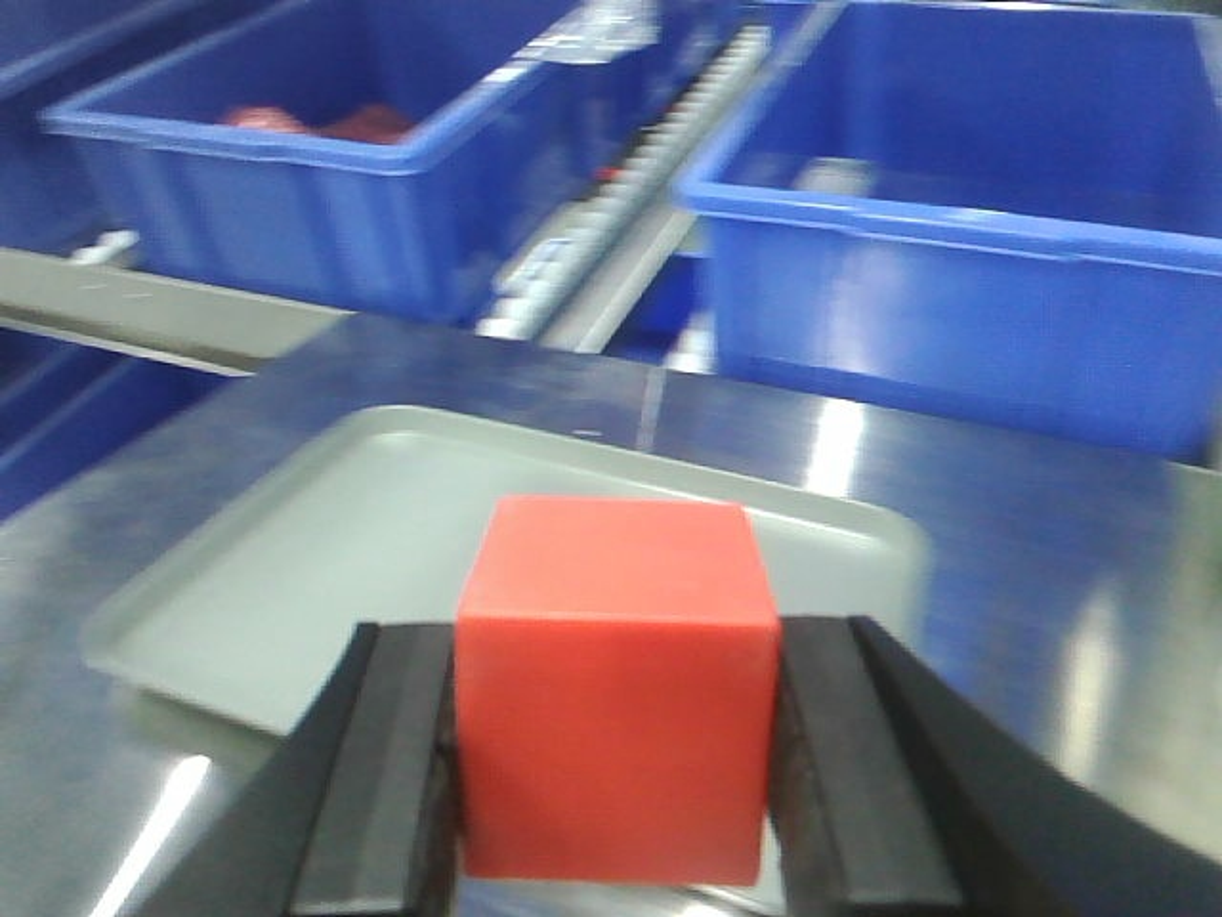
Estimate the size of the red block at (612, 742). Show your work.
Real span ≈ 4.6 cm
Opposite edges: (607, 881), (623, 501)
Span in the image = sqrt((623 - 607)^2 + (881 - 501)^2) = 380 px
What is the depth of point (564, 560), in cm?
11.3
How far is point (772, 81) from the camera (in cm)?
72.9
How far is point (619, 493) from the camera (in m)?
0.534
